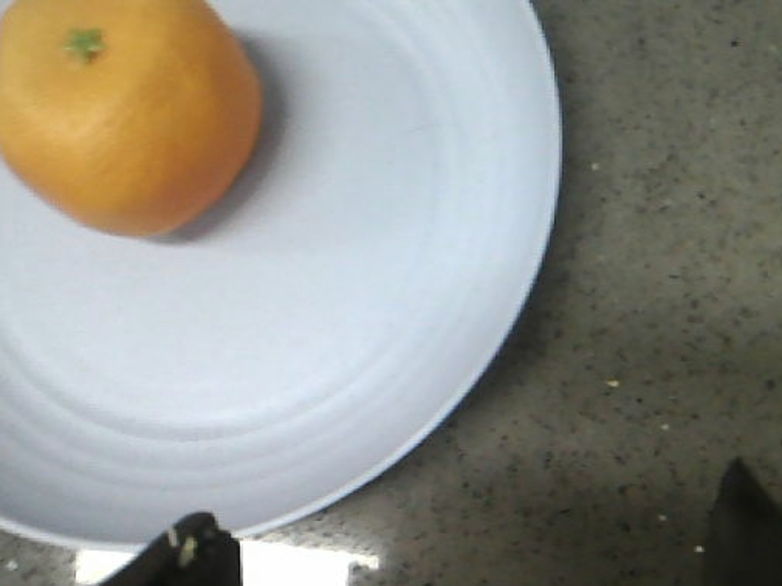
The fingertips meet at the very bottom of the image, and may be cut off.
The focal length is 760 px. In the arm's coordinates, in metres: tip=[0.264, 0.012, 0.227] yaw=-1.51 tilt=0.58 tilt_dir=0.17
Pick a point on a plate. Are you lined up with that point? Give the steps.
Plate: pixel (239, 365)
Spot straight below the gripper: (499, 544)
Gap right in the picture ≈ -0.082 m
Gap up in the picture ≈ 0.057 m
Picture right, in the arm's axes = (cos(yaw), sin(yaw)) = (cos(-1.51), sin(-1.51)) = (0.061, -0.998)
Picture up, in the arm's axes = (-sin(yaw), cos(yaw)) = (0.998, 0.061)
Move = gap right × picture right + gap up × picture up = -0.082 × (0.061, -0.998) + 0.057 × (0.998, 0.061) = (0.052, 0.085) m
Target = tip + move = (0.264, 0.012) + (0.052, 0.085) = (0.316, 0.097) m
Distance to move = √(0.052² + 0.085²) = 0.100 m
Lined up (within 0.02 m)? 0.100 ≥ 0.02, so no
